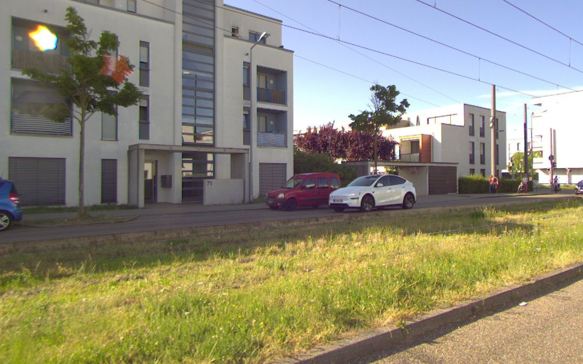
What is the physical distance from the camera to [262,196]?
24.2 metres

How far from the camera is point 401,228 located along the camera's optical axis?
36.1 feet

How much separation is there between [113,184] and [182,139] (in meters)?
4.50

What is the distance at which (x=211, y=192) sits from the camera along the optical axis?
21596mm

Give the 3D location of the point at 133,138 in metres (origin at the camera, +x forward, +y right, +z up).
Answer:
(22.39, -8.44, 2.25)

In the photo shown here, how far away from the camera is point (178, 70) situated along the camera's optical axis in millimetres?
23747

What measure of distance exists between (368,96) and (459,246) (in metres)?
17.6

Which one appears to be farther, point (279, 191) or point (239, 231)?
point (279, 191)

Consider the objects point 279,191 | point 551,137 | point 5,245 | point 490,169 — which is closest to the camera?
point 5,245

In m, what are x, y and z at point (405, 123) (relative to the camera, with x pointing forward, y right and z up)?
(43.79, 12.26, 6.02)

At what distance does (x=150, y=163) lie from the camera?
24389 millimetres

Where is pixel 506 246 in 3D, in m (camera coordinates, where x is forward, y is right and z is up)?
(6.95, 3.66, -1.05)

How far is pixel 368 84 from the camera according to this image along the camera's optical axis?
74.0ft

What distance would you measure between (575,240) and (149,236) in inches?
360

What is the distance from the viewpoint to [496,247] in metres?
6.67

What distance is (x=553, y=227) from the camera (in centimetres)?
871

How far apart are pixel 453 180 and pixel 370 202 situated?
2077 centimetres

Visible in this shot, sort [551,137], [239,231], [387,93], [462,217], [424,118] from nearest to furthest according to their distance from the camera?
[239,231], [462,217], [387,93], [424,118], [551,137]

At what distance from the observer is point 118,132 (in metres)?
21.9

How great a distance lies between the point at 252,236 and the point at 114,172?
14434 millimetres

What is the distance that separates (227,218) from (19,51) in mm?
13472

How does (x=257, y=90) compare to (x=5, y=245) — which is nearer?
(x=5, y=245)

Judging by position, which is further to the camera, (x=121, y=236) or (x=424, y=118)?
(x=424, y=118)
